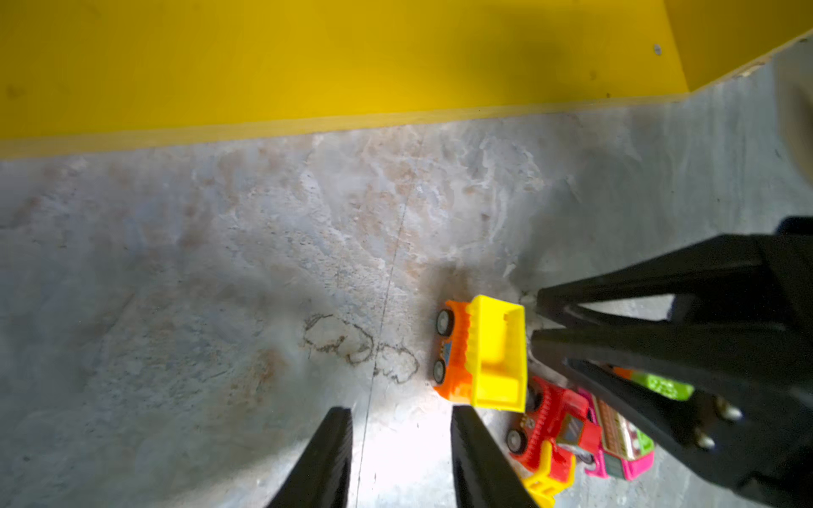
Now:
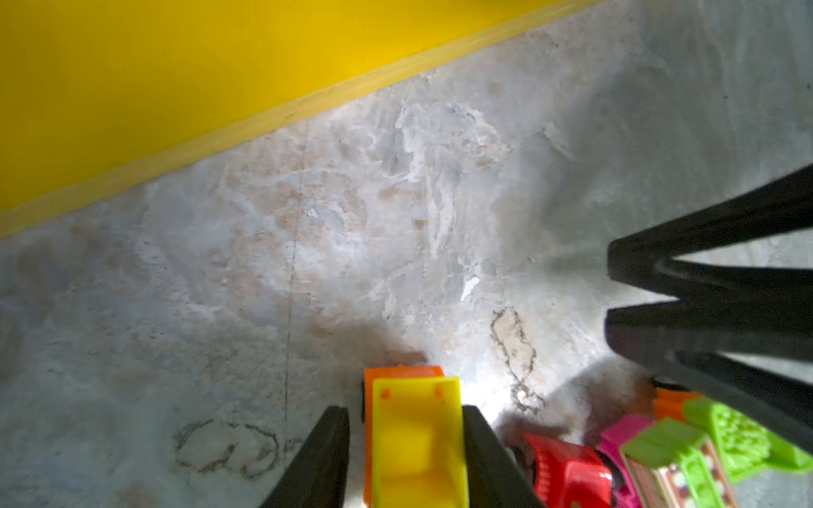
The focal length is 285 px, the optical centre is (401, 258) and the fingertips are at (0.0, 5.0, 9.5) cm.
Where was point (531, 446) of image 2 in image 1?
[539, 384]
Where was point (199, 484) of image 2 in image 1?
[316, 359]
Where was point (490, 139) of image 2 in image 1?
[535, 174]
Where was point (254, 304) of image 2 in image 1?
[373, 240]
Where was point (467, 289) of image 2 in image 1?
[507, 270]
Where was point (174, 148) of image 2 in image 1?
[346, 116]
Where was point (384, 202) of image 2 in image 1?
[465, 195]
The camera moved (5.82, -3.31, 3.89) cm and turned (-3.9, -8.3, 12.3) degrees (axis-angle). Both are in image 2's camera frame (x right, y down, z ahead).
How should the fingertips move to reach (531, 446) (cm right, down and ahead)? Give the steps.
In image 1: (539, 384)
Lens distortion: small
Without the rotation = (539, 384) rotated by (3.9, 8.3, -12.3) degrees = (614, 333)
Disparity in y = 333 - 446 = -113 px
Pixels from centre = 333 - 258 = 75 px
Depth = (focal length · move down - pixels from centre · move ahead) / disparity = (285 · (-3.31) - 75 · 3.89) / (-113) = (-943.35 - 291.75) / (-113) = -1235.1 / (-113) = 10.9 cm
Right of the camera ≈ 5.0 cm
Down from the camera ≈ 6.7 cm
Offset = (right, down, depth) - fingertips = (5.0, 6.7, 10.9) - (0.0, 5.0, 9.5) = (5.0, 1.7, 1.4) cm
Would the fingertips close on that exact spot? no
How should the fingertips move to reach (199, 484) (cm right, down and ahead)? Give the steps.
In image 1: (316, 359)
Lens distortion: small
Without the rotation = (316, 359) rotated by (3.9, 8.3, -12.3) degrees = (381, 346)
Disparity in x = 381 - 199 = 182 px
Pixels from centre = 381 - 401 = -20 px
Depth = (focal length · move right - pixels from centre · move ahead) / disparity = (285 · 5.82 - (-20) · 3.89) / 182 = (1658.7 - (-77.8)) / 182 = 1736.5 / 182 = 9.5 cm
Right of the camera ≈ -6.8 cm
Down from the camera ≈ 7.1 cm
Offset = (right, down, depth) - fingertips = (-6.8, 7.1, 9.5) - (0.0, 5.0, 9.5) = (-6.8, 2.1, 0.0) cm
Would the fingertips close on that exact spot? no
